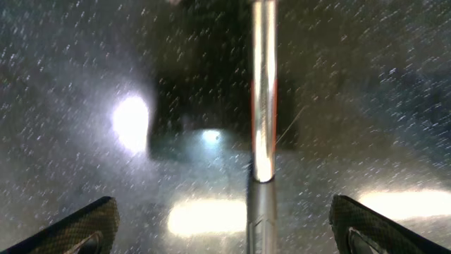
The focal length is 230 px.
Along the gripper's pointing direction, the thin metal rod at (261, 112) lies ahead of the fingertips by 2.8 centimeters.
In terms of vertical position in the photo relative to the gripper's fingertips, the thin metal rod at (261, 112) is further up.
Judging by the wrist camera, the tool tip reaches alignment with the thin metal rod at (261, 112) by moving up.
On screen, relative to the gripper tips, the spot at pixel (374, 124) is higher.
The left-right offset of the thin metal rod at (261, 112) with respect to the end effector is 1.7 centimeters right.
